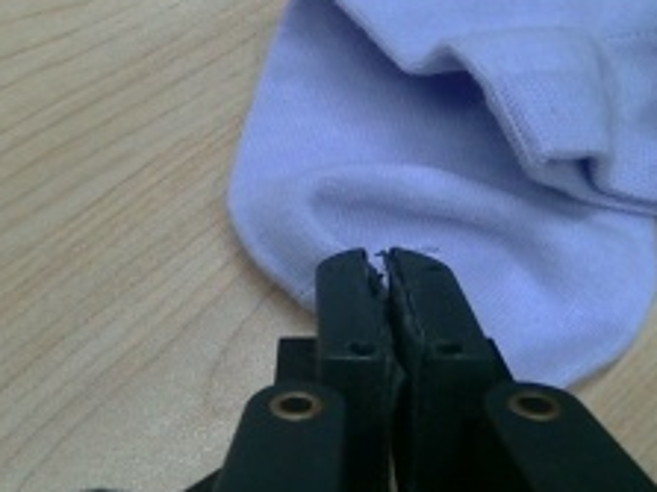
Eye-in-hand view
**Question:** How far back from the lens is the point at (22, 328)?
**Answer:** roughly 10.8 centimetres

**Question:** How far back from the lens is the point at (83, 260)?
**Answer:** roughly 11.4 centimetres

**Question:** How far back from the lens is the point at (301, 204)?
**Answer:** roughly 10.5 centimetres

**Question:** How far back from the lens is the point at (4, 381)?
**Answer:** roughly 10.3 centimetres

**Question:** How far back from the lens is the point at (266, 125)?
**Answer:** roughly 12.7 centimetres

**Question:** How far back from the lens is the point at (301, 316)?
**Answer:** roughly 10.6 centimetres

